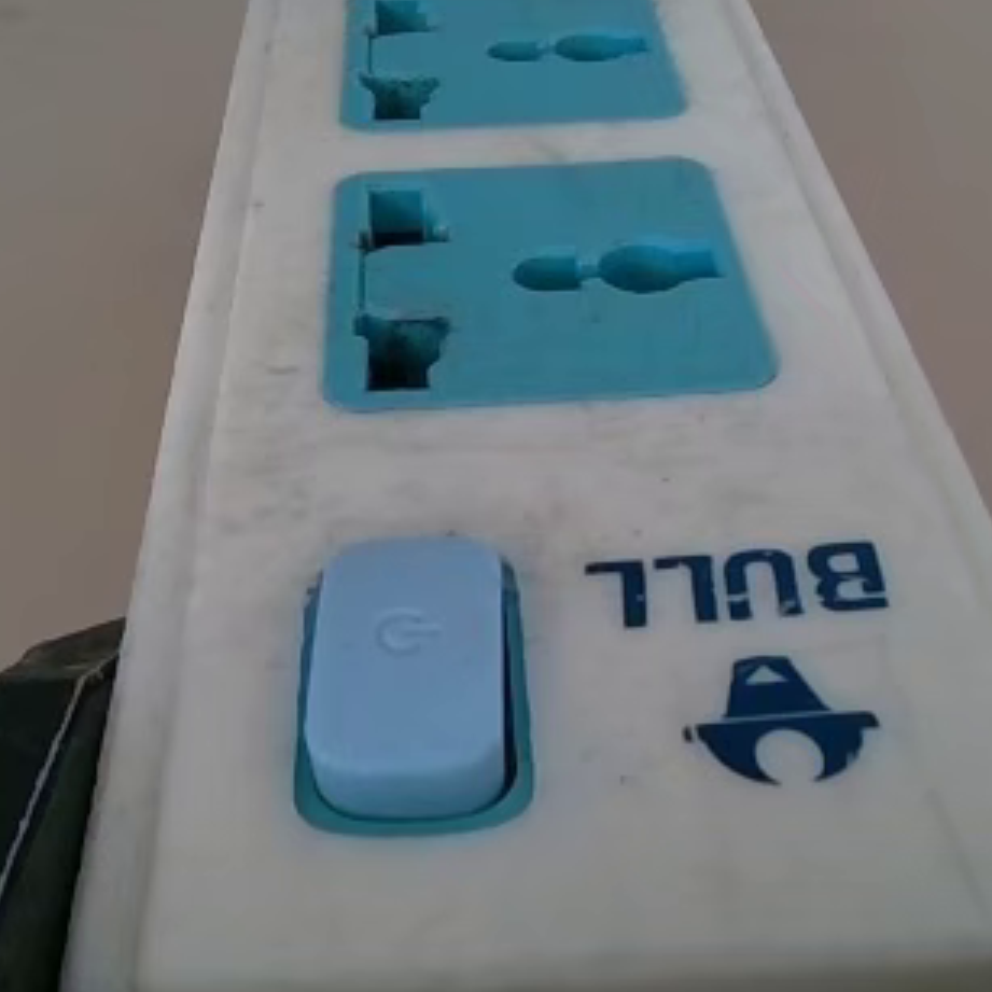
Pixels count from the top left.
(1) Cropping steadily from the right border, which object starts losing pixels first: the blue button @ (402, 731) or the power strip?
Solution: The power strip.
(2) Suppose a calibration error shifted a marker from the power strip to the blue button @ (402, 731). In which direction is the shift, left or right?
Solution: Left.
